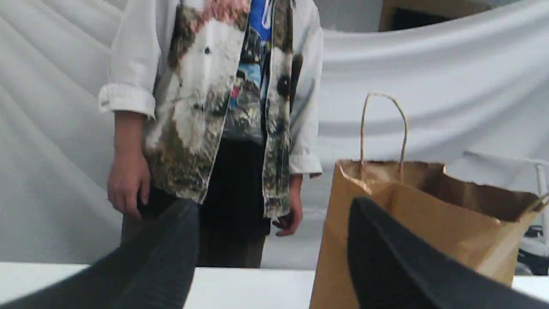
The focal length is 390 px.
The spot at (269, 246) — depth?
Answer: About 1.226 metres.
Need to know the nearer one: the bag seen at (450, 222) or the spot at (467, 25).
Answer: The bag seen at (450, 222).
